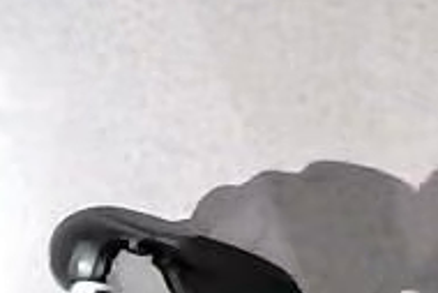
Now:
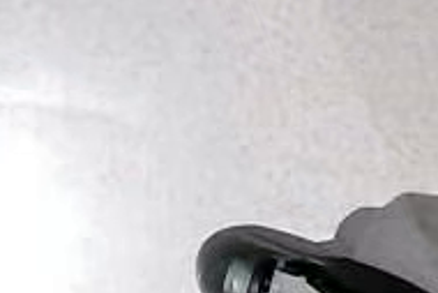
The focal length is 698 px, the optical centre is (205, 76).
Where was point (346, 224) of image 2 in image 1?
[204, 203]
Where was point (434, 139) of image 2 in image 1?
[290, 118]
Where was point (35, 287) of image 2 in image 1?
out of view
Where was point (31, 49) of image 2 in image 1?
out of view
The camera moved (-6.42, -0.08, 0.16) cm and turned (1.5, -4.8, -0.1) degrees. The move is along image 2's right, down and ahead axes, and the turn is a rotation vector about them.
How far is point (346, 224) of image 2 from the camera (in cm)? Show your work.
Same point in image 1: (204, 203)
Lens distortion: small
With the camera's turn undone = (204, 203) rotated by (-1.5, 4.8, 0.1) degrees = (263, 222)
Disparity in x = 263 − 346 = -83 px
Pixels from centre = 263 − 205 = 58 px
Depth = (focal length × move right − pixels from centre × move ahead) / disparity = (698 × (-6.42) − 58 × 0.16) / (-83) = (-4481.16 − 9.28) / (-83) = -4490.44 / (-83) = 54.1 cm
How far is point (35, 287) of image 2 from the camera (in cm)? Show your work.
Same point in image 1: out of view, so can't triangulate
Estimated depth ≈ 52.7 cm
